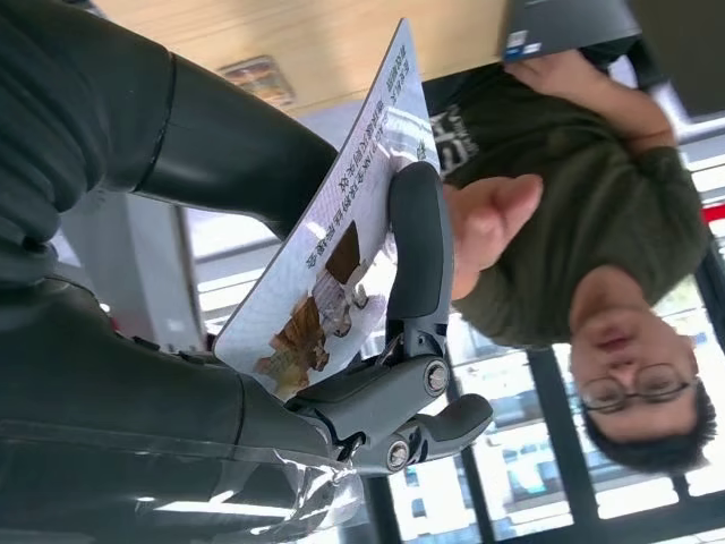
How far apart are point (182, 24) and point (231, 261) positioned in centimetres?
305.7

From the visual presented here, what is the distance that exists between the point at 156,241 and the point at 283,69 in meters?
0.87

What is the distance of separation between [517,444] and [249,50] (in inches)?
121.79

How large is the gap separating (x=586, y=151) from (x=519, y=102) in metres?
0.15

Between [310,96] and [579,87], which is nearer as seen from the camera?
[310,96]

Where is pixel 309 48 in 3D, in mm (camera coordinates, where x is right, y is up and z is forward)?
(-53, 229, 506)

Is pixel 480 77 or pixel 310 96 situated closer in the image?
pixel 310 96

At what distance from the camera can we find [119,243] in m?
1.16

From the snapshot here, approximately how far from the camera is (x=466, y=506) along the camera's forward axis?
3073mm

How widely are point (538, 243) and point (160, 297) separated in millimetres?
879

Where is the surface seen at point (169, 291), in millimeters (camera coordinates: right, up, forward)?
(-477, -50, 1244)

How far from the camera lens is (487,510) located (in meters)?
3.02

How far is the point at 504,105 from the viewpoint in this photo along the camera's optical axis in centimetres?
85.5

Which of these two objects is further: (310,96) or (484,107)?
(484,107)

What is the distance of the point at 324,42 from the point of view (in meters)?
0.50

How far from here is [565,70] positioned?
2.510 ft

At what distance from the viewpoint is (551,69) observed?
2.491 ft

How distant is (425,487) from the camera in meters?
3.17

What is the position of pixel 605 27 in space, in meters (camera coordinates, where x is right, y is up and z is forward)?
(0.281, 0.283, 0.545)

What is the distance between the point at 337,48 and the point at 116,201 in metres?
0.87

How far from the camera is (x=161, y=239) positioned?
1.30 metres
